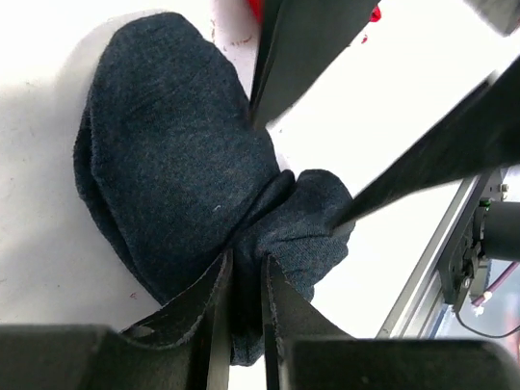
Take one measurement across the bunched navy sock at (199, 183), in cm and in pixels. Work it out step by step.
Real span ≈ 7.3 cm
Opposite edges: (120, 257), (257, 130)
Span in pixels = √((257 − 120)² + (257 − 130)²) = 187 px
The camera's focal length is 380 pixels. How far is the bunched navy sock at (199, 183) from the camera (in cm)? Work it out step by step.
Depth = focal length × real span ÷ span in pixels = 380 × 7.3 ÷ 187 = 14.8 cm
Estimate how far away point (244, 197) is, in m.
0.15
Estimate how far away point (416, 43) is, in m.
0.29
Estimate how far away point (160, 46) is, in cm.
12.1
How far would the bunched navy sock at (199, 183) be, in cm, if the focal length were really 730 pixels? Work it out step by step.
Depth = focal length × real span ÷ span in pixels = 730 × 7.3 ÷ 187 = 28.5 cm
